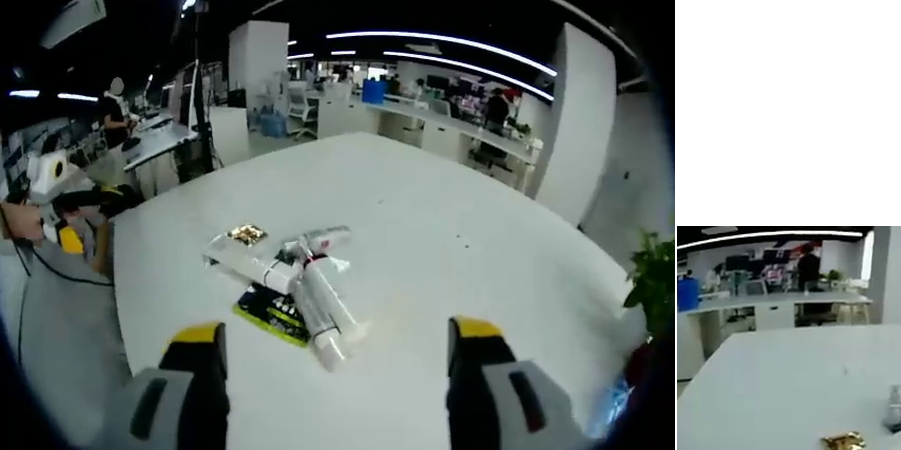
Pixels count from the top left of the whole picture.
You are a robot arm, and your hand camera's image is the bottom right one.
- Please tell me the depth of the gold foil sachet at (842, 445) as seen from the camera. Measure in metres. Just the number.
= 0.339
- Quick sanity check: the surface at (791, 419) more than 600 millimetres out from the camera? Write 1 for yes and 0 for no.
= 0
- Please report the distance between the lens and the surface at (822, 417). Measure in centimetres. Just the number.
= 42.9
